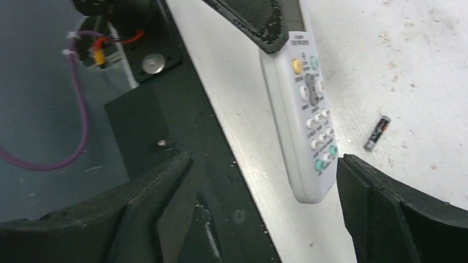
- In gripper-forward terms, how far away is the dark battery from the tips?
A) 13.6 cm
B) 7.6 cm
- A)
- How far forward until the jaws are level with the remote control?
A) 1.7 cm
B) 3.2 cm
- B)
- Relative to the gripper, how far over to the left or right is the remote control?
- right by 1.3 cm
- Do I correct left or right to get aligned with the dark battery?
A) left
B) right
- B)
